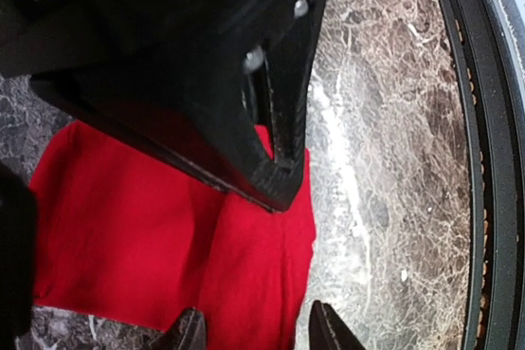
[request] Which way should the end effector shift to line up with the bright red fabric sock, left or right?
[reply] left
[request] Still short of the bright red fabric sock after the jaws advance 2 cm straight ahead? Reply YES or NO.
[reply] YES
